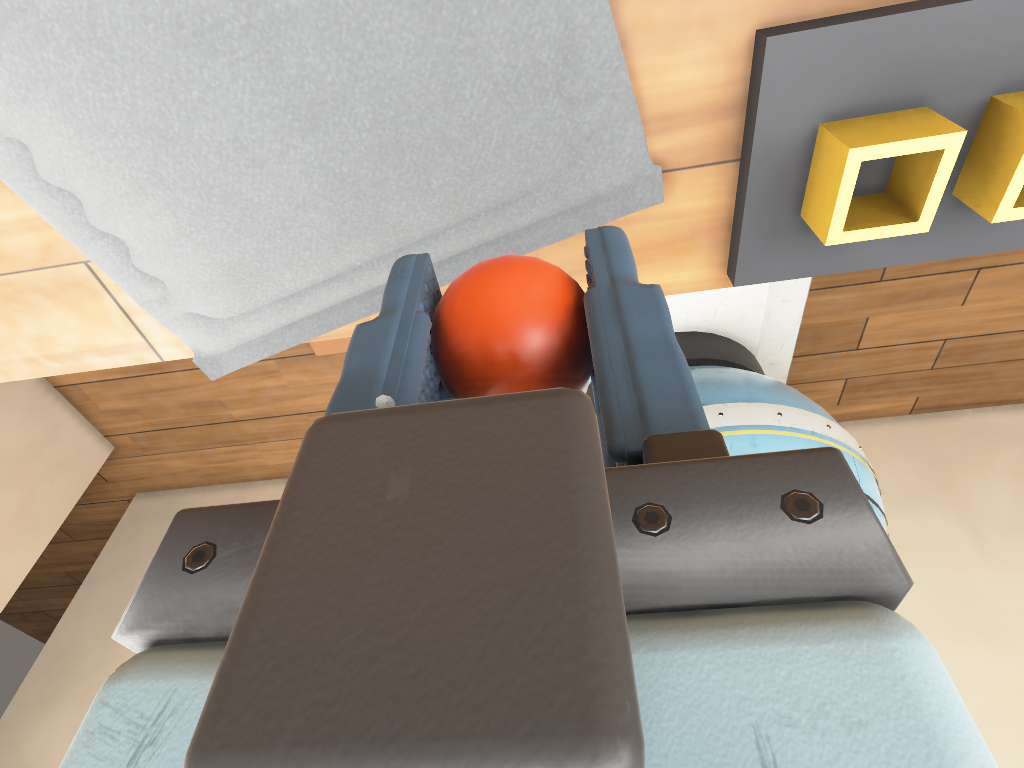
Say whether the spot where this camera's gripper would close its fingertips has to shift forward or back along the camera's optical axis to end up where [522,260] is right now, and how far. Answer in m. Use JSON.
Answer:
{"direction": "back", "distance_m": 0.024}

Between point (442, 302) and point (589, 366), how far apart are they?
39 millimetres

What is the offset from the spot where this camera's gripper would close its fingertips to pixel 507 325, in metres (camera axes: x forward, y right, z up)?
(-0.034, -0.001, -0.015)

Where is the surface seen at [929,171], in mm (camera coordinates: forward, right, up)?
(232, 177, 90)

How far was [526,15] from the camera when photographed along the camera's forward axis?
0.222 meters

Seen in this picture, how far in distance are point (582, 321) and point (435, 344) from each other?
0.118 feet

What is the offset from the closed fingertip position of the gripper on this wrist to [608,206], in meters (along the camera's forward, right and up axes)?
(0.126, 0.049, 0.063)

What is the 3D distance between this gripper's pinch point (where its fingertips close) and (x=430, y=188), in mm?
138

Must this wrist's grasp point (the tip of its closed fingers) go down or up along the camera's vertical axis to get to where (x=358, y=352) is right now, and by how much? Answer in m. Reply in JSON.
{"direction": "down", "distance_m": 0.022}

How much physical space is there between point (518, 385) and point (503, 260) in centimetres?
3.1

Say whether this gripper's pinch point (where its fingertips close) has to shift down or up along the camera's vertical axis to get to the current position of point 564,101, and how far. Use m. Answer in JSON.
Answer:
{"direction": "up", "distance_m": 0.098}

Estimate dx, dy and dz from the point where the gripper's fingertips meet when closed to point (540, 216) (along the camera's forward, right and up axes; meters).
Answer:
(0.131, 0.014, 0.059)

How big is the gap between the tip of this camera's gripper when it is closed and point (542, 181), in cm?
13.7

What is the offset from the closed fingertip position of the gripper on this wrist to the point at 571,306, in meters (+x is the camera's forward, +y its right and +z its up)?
(-0.028, 0.013, -0.010)

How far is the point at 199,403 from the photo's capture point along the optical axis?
1.499m

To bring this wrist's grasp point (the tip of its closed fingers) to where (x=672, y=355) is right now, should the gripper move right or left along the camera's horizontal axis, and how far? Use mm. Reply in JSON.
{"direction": "right", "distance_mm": 30}

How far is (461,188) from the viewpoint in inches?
10.64

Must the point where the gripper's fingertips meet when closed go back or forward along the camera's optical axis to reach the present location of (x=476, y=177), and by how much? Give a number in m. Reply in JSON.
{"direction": "forward", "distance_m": 0.111}

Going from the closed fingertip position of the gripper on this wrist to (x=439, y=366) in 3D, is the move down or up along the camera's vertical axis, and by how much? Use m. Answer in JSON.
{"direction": "down", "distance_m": 0.024}

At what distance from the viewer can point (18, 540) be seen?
1324mm
